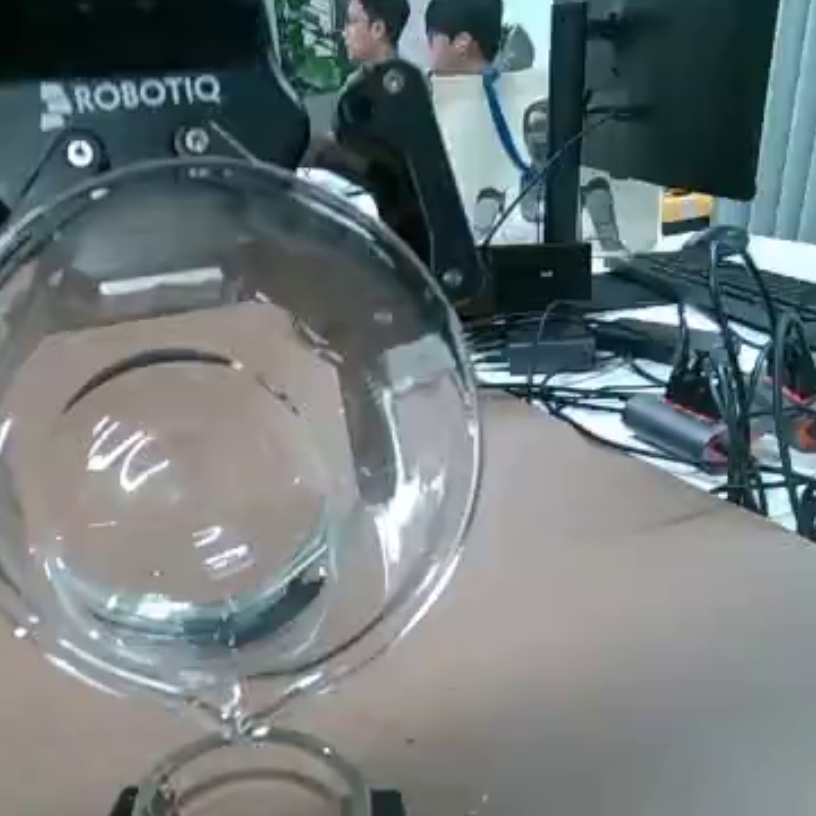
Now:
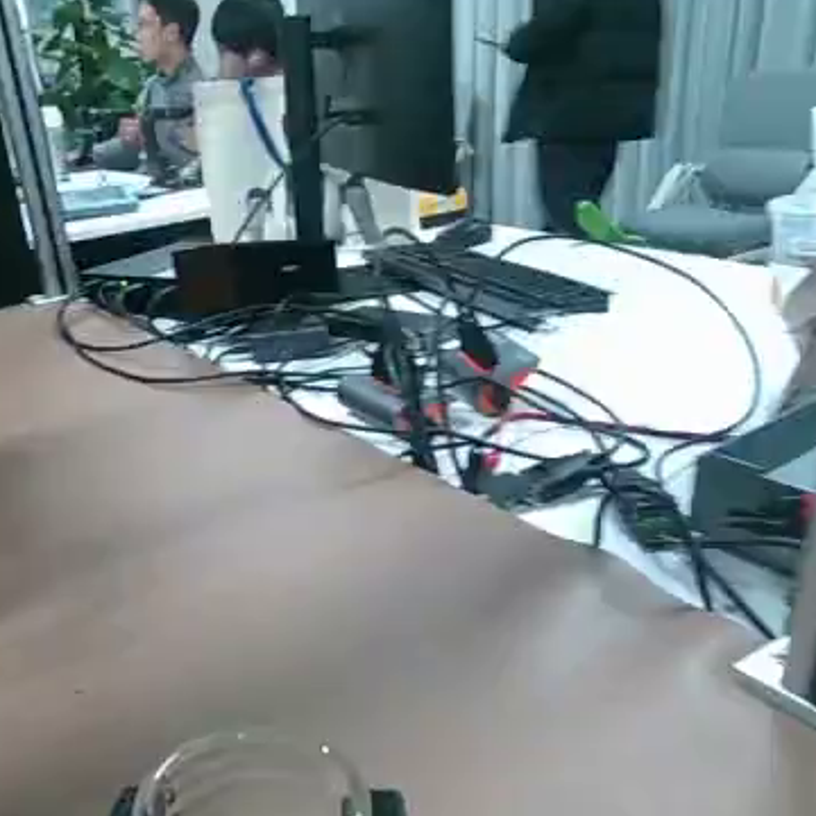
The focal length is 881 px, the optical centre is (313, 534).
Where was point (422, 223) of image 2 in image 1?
[664, 229]
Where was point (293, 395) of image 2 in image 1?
[566, 413]
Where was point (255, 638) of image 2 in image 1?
[599, 697]
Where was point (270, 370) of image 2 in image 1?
[535, 383]
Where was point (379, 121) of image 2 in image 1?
[651, 118]
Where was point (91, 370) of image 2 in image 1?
hidden
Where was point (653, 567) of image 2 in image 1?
out of view
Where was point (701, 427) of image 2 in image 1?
out of view
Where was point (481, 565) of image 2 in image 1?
out of view
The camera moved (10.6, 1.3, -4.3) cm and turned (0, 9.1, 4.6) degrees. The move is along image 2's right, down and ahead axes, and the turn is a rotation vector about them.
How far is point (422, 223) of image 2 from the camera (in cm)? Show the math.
Match in image 1: (664, 229)
Lens distortion: small
With the camera's turn undone = (664, 229) rotated by (0, -9.1, -4.6) degrees = (487, 223)
Disparity in x = 487 − 422 = 65 px
Pixels from centre = 487 − 313 = 174 px
Depth = (focal length × move right − pixels from centre × move ahead) ÷ disparity = (881 × 10.6 − 174 × (-4.3)) ÷ 65 = (9338.6 − (-748.2)) ÷ 65 = 10086.8 ÷ 65 = 155.2 cm
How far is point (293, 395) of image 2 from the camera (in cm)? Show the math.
Match in image 1: (566, 413)
Lens distortion: small
With the camera's turn undone = (566, 413) rotated by (0, -9.1, -4.6) degrees = (410, 403)
Disparity in x = 410 − 293 = 117 px
Pixels from centre = 410 − 313 = 97 px
Depth = (focal length × move right − pixels from centre × move ahead) ÷ disparity = (881 × 10.6 − 97 × (-4.3)) ÷ 117 = (9338.6 − (-417.1)) ÷ 117 = 9755.7 ÷ 117 = 83.4 cm
